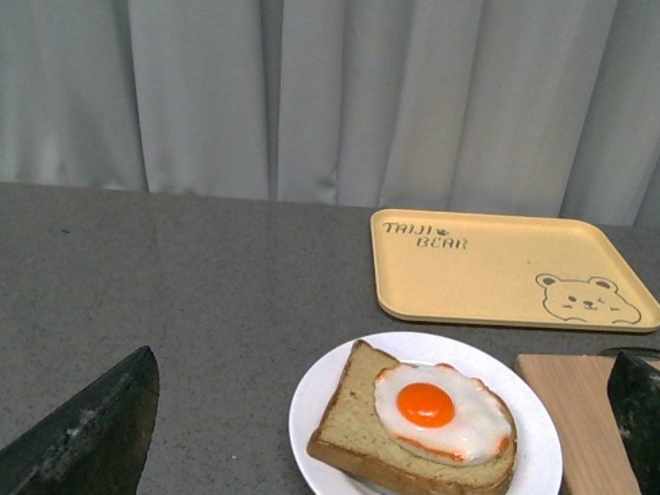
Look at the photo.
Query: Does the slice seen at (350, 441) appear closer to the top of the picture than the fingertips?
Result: no
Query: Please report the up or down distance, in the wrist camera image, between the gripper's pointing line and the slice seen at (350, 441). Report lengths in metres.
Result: down by 0.210 m
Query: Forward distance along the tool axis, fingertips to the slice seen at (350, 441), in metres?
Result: 0.171 m
